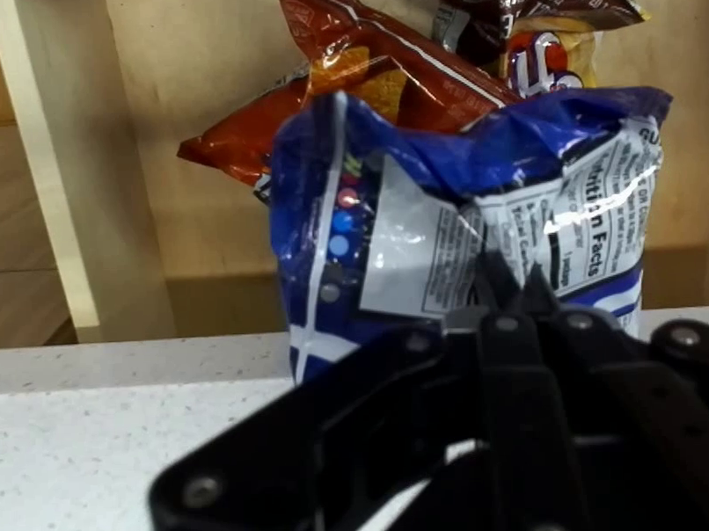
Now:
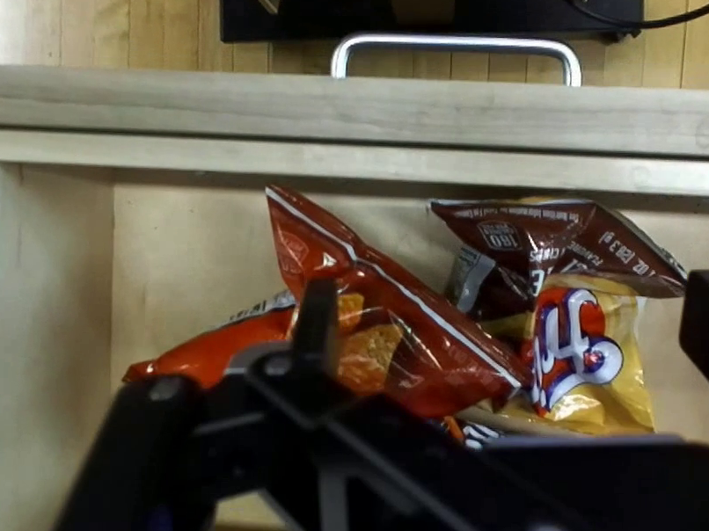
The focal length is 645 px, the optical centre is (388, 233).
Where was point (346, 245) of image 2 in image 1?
[346, 6]
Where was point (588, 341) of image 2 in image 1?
[554, 76]
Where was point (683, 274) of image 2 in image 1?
[633, 4]
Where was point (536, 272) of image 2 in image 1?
[506, 17]
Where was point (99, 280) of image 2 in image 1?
[113, 81]
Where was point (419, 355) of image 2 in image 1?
[422, 95]
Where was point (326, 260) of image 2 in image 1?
[331, 21]
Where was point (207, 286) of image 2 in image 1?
[212, 74]
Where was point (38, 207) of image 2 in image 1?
[49, 12]
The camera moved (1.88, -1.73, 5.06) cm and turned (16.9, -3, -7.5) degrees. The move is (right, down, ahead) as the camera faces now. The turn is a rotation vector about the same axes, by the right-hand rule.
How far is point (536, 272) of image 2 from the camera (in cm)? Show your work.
Match in image 1: (506, 17)
Lens distortion: small
With the camera's turn undone = (506, 17) rotated by (-16.9, 3, 7.5) degrees = (549, 232)
Disparity in y = 232 − 272 = -40 px
Pixels from centre = 232 − 233 = -1 px
Depth = (focal length × move down − pixels from centre × move ahead) / disparity = (645 × (-1.73) − (-1) × 5.06) / (-40) = (-1115.85 − (-5.06)) / (-40) = -1110.79 / (-40) = 27.8 cm
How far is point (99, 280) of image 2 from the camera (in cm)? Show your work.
Match in image 1: (113, 81)
Lens distortion: small
With the camera's turn undone = (113, 81) rotated by (-16.9, 3, 7.5) degrees = (169, 244)
Disparity in x = 169 − 99 = 70 px
Pixels from centre = 169 − 388 = -219 px
Depth = (focal length × move right − pixels from centre × move ahead) / disparity = (645 × 1.88 − (-219) × 5.06) / 70 = (1212.6 − (-1108.14)) / 70 = 2320.74 / 70 = 33.2 cm
